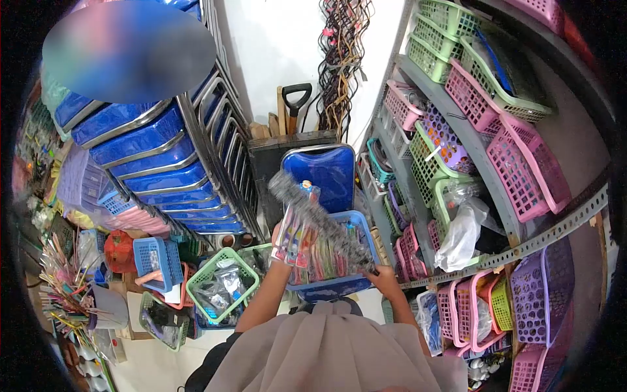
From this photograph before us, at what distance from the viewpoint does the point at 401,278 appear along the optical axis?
110.5cm

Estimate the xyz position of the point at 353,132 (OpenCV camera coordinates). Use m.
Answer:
(0.240, -0.414, 1.290)

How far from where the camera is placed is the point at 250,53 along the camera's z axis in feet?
2.362

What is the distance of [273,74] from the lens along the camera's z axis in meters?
0.861

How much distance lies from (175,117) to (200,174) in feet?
0.697

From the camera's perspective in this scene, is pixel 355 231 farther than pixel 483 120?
Yes

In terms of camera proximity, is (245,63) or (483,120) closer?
(483,120)

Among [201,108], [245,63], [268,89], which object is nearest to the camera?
[201,108]

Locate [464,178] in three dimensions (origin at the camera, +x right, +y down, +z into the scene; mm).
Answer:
(582, -64, 639)

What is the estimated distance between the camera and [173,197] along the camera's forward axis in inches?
23.37

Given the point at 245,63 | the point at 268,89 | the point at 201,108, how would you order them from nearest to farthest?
the point at 201,108
the point at 245,63
the point at 268,89

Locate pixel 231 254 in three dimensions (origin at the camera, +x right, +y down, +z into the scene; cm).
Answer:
(-54.7, 37.9, 114.3)

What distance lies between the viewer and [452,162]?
583 mm

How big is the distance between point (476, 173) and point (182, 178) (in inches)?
40.78

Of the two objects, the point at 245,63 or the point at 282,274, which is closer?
the point at 282,274

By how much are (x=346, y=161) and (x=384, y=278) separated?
51.9 centimetres

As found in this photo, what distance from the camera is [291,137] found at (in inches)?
37.60

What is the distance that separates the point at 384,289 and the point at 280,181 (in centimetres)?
38.6

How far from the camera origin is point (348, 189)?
932 mm

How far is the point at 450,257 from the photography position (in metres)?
0.459

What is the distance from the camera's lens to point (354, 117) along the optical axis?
1.183 meters

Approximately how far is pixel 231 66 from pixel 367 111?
804 mm

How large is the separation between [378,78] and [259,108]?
67.9cm
